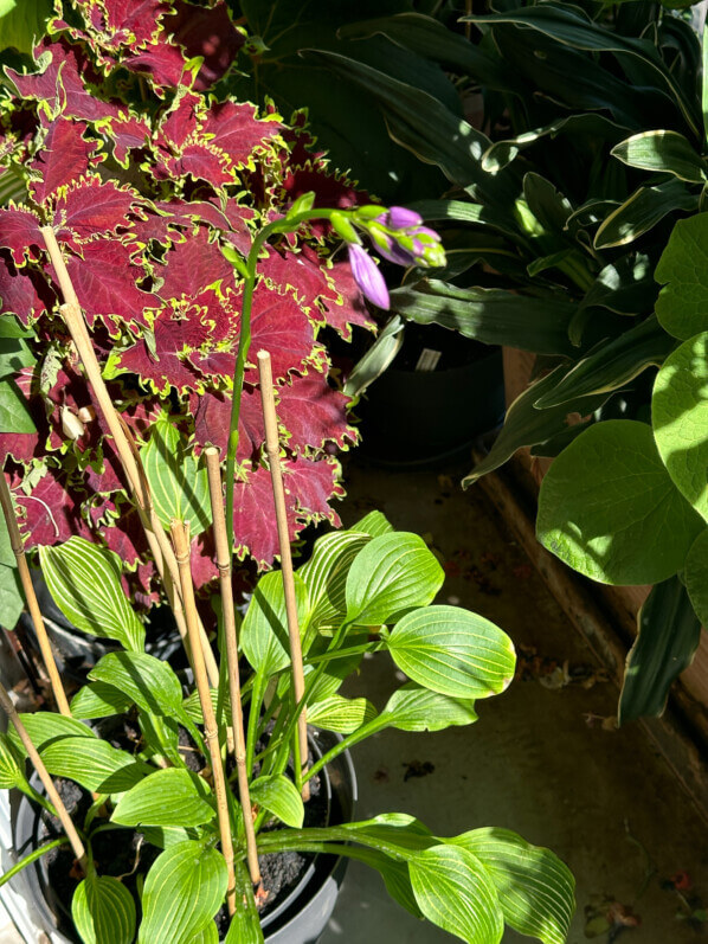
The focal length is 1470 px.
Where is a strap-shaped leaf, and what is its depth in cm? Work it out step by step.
Pixel: (658, 650)
Opposite edges: (631, 720), (680, 579)
Size in the image = √((680 - 631)² + (720 - 579)²) = 149 px
Physical size ≈ 11.0 cm
Depth = focal length × physical size / size in the image = 1470 × 11.0 / 149 = 108.5 cm
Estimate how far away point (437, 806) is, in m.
1.234
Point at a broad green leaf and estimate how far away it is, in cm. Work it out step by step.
Pixel: (490, 314)
Opposite edges: (391, 295), (566, 328)
Size in the image = √((566 - 391)² + (328 - 295)²) = 178 px
Physical size ≈ 13.2 cm
Depth = focal length × physical size / size in the image = 1470 × 13.2 / 178 = 109.0 cm
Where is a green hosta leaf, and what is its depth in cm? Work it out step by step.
Pixel: (452, 652)
Opposite edges: (386, 635), (513, 670)
Size in the image = √((513 - 386)² + (670 - 635)²) = 132 px
Physical size ≈ 8.6 cm
Depth = focal length × physical size / size in the image = 1470 × 8.6 / 132 = 95.8 cm
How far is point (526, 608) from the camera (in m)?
1.374
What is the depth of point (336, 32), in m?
1.133
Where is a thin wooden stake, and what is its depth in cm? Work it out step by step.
Pixel: (122, 447)
Opposite edges: (44, 226), (214, 685)
Size in the image = √((214 - 44)² + (685 - 226)²) = 489 px
Physical size ≈ 28.9 cm
Depth = focal length × physical size / size in the image = 1470 × 28.9 / 489 = 86.9 cm
